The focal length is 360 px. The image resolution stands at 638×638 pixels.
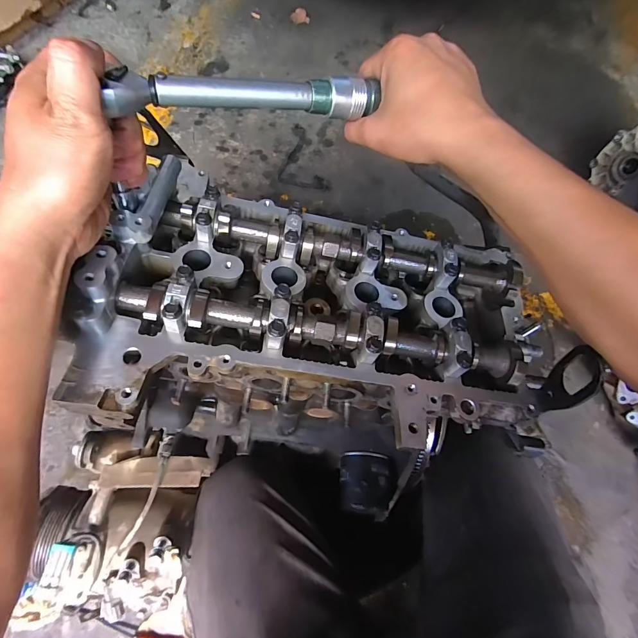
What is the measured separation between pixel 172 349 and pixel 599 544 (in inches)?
35.73

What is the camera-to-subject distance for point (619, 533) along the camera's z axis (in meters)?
0.727

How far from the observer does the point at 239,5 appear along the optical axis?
1313 mm

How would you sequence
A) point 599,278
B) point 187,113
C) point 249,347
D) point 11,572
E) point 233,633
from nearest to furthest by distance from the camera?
point 11,572 → point 599,278 → point 249,347 → point 233,633 → point 187,113

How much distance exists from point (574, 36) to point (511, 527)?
5.835 feet

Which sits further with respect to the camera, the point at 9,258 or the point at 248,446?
the point at 248,446

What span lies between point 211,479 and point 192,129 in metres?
1.004

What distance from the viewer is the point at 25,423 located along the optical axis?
0.669 feet

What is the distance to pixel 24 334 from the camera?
0.671 feet

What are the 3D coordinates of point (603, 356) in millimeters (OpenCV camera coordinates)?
(202, 27, 253)

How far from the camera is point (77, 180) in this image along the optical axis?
0.202 meters

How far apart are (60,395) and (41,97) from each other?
0.184 metres

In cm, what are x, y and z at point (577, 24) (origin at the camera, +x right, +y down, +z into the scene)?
(97.8, -111.1, 134.5)

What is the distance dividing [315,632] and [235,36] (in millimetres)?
1596

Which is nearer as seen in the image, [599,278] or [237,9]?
[599,278]

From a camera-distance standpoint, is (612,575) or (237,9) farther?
(237,9)

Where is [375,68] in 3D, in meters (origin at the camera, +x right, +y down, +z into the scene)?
(0.044, -0.193, 0.276)

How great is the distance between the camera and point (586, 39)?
132.1 centimetres

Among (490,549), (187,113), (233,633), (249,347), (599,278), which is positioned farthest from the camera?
(187,113)

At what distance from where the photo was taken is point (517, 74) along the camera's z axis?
47.64 inches

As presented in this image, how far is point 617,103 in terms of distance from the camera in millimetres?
1118

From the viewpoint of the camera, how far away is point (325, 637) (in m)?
0.378

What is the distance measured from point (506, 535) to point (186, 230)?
0.504 meters
